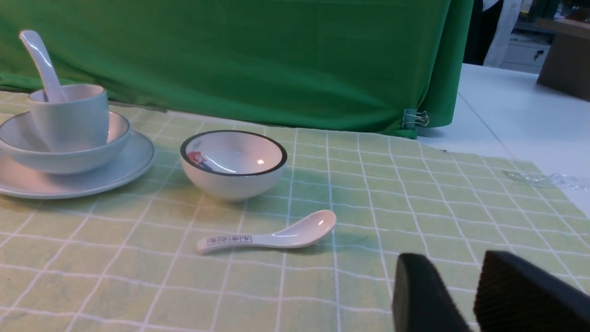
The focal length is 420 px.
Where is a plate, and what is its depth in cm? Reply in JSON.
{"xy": [25, 183], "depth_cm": 40.4}
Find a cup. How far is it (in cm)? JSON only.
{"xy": [70, 122], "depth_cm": 41.9}
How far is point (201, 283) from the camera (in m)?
0.327
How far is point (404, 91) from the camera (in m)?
0.652
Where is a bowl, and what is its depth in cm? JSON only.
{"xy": [232, 159], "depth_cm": 46.0}
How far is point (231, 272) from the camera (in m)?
0.340
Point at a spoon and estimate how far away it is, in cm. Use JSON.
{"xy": [306, 232], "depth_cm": 37.9}
